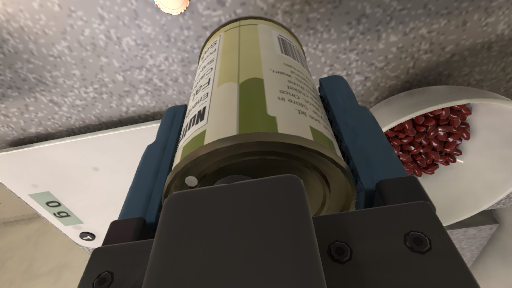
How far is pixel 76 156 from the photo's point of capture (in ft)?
0.829

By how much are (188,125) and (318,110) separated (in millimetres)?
41

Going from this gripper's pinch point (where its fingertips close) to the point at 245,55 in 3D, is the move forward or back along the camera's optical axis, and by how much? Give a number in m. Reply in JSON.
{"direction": "back", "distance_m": 0.026}

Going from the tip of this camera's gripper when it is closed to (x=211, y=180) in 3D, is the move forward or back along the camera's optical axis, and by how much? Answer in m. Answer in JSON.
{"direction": "back", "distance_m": 0.048}

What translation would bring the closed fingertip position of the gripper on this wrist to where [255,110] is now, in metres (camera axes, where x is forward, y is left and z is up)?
(-0.052, 0.000, -0.008)

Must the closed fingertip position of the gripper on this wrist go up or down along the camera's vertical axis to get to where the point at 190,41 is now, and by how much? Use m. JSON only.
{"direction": "up", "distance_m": 0.058}

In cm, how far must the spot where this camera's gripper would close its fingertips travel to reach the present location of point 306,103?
4.5

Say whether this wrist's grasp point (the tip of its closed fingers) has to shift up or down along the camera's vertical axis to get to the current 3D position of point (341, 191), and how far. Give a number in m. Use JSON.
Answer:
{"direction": "down", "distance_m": 0.031}

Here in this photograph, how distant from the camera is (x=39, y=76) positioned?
8.65 inches

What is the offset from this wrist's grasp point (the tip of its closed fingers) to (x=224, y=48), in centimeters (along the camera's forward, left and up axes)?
(-1.6, 1.2, 2.1)

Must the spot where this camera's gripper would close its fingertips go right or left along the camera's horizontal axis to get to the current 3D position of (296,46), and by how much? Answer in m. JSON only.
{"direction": "right", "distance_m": 0.019}

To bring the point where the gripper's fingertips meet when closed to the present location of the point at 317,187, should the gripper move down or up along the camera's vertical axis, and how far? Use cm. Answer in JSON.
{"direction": "down", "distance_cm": 2.9}

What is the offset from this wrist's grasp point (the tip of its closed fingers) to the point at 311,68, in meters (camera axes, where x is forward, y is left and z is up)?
(0.097, -0.044, 0.043)

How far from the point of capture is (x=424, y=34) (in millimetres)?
208

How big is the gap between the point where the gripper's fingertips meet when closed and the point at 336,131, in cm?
4.4

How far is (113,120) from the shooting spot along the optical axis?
250 millimetres

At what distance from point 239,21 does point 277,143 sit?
8.5 cm

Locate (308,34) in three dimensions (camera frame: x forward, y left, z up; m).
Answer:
(0.205, -0.038, 0.080)

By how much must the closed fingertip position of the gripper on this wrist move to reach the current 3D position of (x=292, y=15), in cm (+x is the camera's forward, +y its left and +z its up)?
(6.9, -2.6, 7.3)

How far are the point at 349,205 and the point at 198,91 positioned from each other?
0.062 m
